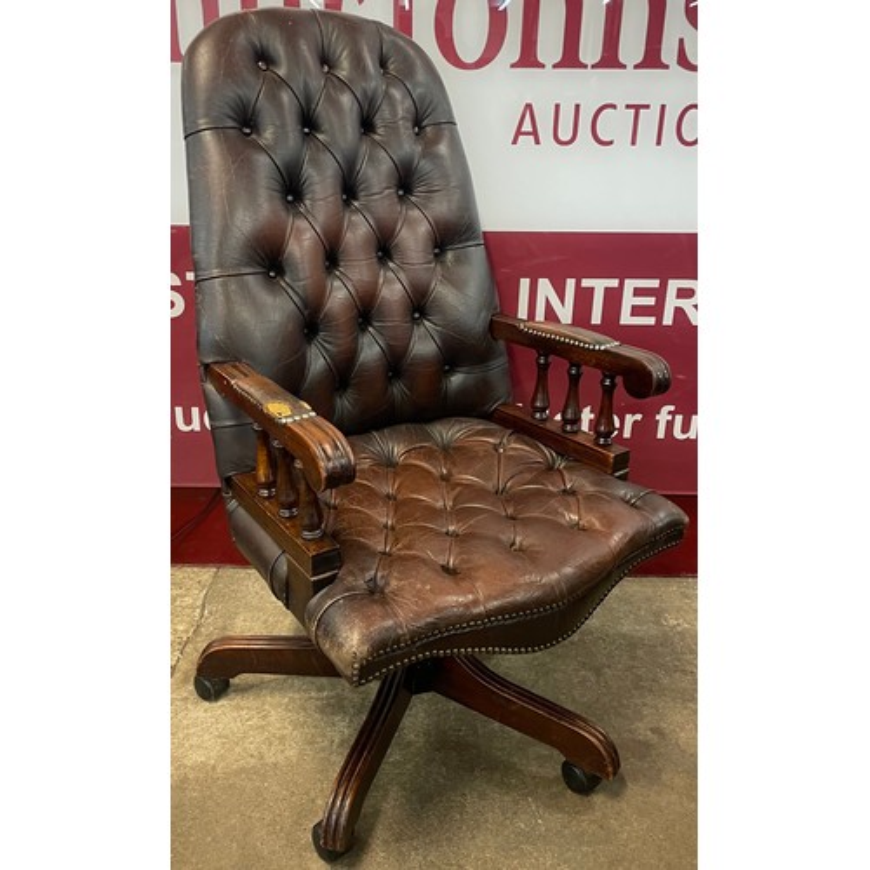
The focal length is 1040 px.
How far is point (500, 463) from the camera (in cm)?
154.7
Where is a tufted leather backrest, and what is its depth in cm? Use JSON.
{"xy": [333, 225], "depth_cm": 156.4}
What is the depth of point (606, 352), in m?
1.462
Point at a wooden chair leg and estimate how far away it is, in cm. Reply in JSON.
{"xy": [362, 768], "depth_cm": 142.6}
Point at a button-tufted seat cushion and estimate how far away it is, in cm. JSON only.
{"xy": [474, 547], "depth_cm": 133.1}
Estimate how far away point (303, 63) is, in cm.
152.1
